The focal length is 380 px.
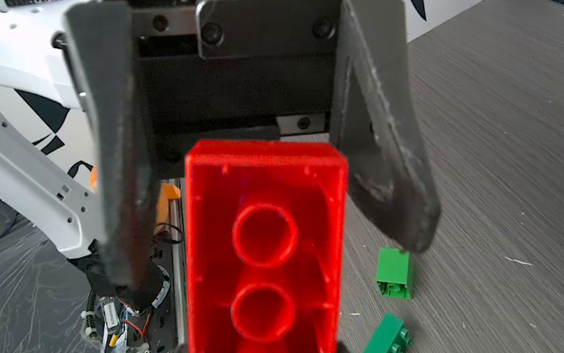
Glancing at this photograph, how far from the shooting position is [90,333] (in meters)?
0.556

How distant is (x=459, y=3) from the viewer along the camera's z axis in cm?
80.5

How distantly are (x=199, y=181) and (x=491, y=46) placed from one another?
0.709m

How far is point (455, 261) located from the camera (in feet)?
1.437

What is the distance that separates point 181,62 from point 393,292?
0.376 meters

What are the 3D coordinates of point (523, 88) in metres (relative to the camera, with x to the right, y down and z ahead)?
(0.351, -0.122, 0.562)

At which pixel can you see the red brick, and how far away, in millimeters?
[265, 295], 86 millimeters

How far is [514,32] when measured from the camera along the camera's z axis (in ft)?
2.121

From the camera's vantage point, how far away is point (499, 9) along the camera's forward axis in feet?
2.300

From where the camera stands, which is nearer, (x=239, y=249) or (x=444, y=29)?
(x=239, y=249)

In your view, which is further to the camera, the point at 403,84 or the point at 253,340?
the point at 403,84

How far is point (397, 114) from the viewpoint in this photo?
0.105m

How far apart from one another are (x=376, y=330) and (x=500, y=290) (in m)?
0.129

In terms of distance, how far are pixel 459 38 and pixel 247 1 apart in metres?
0.686

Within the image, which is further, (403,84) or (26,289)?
(26,289)

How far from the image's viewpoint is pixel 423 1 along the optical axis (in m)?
0.782

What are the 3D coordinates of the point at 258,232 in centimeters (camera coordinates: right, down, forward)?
(-0.5, 1.1, 8.2)

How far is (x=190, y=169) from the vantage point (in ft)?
0.252
